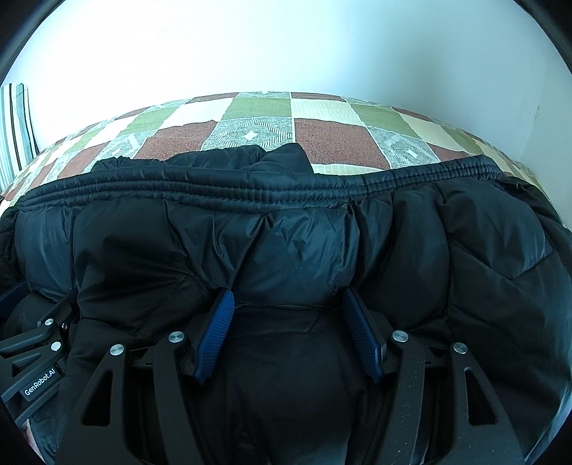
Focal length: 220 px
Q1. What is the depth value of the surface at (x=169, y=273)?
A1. It's 91 mm away.

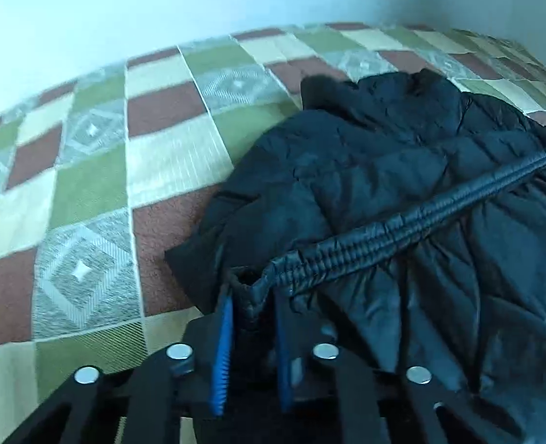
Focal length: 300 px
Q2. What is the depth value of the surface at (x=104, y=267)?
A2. It's 198 mm away.

